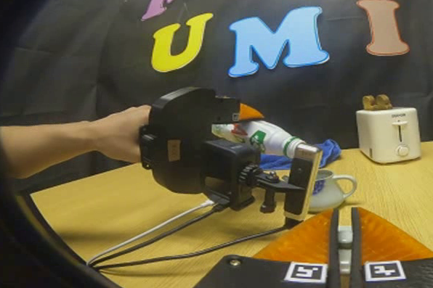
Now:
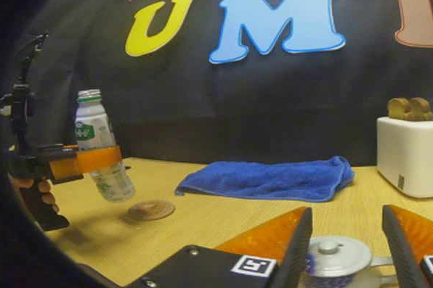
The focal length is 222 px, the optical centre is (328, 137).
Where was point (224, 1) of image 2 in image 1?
[232, 25]
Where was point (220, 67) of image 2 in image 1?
[238, 80]
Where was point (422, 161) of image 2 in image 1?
[381, 136]
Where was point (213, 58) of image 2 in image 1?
[232, 72]
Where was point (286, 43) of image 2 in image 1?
[286, 60]
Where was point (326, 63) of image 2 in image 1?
[317, 73]
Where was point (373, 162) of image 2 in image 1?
[357, 144]
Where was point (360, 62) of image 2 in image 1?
[342, 71]
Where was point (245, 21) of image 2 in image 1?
[253, 43]
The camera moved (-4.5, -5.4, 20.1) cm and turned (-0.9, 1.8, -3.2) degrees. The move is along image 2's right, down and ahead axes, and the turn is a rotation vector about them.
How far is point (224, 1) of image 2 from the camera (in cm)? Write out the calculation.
Same point in image 1: (232, 25)
Lens distortion: too large to triangulate
Depth by eye ≈ 47.6 cm
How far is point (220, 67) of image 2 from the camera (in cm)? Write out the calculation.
Same point in image 1: (238, 80)
Lens distortion: too large to triangulate
Depth by eye ≈ 53.8 cm
